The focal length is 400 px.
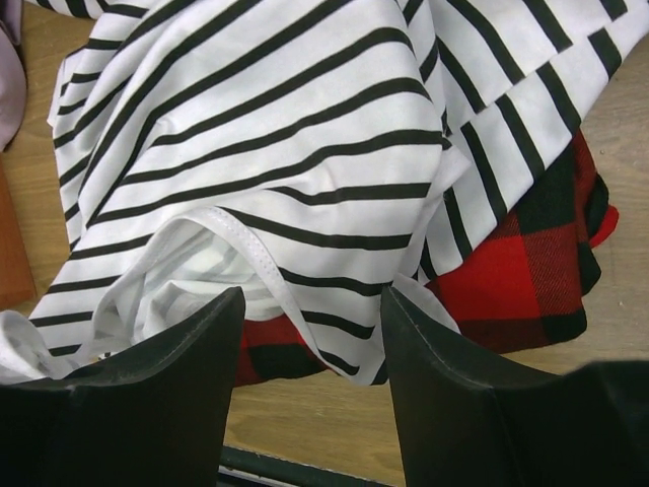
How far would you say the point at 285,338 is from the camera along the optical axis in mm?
223

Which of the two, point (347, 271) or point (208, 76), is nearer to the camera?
point (347, 271)

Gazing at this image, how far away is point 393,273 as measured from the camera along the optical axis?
15.8cm

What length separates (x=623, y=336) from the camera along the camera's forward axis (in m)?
0.188

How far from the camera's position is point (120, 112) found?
0.207 m

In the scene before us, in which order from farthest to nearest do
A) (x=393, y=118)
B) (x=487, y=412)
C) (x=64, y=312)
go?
1. (x=64, y=312)
2. (x=393, y=118)
3. (x=487, y=412)

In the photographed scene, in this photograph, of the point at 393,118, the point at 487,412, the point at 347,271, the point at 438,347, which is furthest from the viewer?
the point at 347,271

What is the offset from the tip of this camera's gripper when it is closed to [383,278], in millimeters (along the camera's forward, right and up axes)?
(8, 28, 7)

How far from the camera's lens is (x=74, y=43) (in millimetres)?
310

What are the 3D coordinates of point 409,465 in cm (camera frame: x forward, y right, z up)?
(10.1, 2.1, -5.6)

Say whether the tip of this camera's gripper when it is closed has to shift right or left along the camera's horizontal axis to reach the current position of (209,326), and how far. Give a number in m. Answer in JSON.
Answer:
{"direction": "left", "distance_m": 0.026}

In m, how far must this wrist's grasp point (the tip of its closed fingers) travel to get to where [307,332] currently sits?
0.028

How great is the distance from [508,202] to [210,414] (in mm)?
133

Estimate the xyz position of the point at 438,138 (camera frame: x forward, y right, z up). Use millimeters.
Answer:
(141, 39, 38)

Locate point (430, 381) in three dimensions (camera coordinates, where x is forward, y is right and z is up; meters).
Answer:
(0.078, 0.020, -0.027)

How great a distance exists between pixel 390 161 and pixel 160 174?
13.8 centimetres

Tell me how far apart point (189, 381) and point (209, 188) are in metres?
0.131

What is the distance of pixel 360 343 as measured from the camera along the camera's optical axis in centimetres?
16.9

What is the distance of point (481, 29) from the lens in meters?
0.161

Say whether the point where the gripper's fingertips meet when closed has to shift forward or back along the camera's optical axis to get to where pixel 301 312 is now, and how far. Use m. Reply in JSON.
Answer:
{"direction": "forward", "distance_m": 0.023}

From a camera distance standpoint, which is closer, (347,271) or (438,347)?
(438,347)

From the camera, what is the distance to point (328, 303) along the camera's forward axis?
0.168 metres

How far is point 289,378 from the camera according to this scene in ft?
0.809

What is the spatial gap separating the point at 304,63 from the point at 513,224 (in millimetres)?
110

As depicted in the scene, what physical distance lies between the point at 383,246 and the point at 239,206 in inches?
2.67

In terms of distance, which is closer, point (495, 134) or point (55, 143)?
point (495, 134)

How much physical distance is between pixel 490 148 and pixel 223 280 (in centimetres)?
14.0
